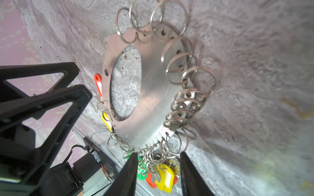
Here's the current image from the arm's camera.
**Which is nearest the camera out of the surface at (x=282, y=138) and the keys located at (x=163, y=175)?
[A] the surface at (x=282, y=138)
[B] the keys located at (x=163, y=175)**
A

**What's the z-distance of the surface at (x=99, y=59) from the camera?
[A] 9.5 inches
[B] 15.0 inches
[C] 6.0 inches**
C

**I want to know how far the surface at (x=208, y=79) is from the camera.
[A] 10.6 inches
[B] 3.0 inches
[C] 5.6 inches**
B

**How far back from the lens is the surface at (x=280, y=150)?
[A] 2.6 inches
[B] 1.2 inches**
A

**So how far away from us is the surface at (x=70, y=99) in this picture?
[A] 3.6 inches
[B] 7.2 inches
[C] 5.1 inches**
A

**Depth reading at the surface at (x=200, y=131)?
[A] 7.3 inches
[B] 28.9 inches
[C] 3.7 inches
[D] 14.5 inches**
C

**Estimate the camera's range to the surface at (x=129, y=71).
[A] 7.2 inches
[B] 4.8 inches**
B

